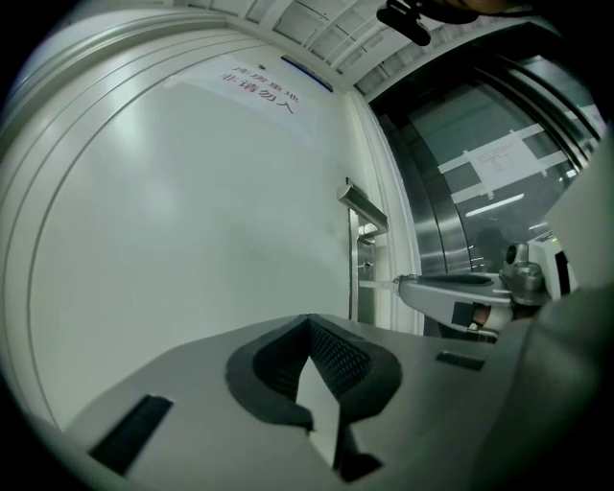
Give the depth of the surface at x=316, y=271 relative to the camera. 200 mm
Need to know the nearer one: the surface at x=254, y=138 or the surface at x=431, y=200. the surface at x=254, y=138
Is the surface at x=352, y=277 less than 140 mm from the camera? no
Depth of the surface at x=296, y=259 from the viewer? 186 mm
